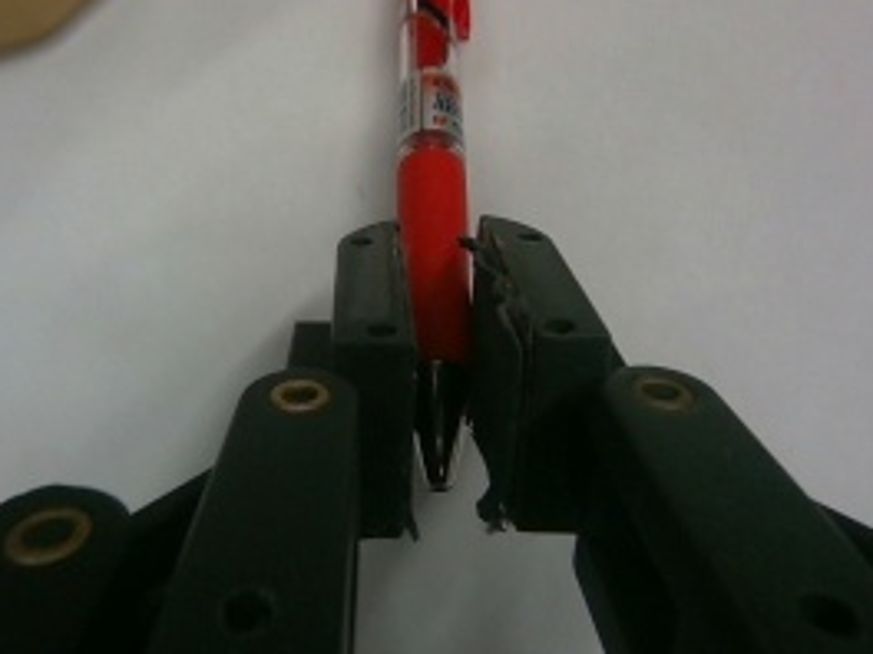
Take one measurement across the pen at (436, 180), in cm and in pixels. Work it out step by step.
Real size: about 1.1 cm
Edge pixels: (398, 180), (464, 180)
Apparent size = 464 - 398 = 66 px
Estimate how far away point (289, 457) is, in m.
0.06
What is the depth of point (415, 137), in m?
0.12
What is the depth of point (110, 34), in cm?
17.2
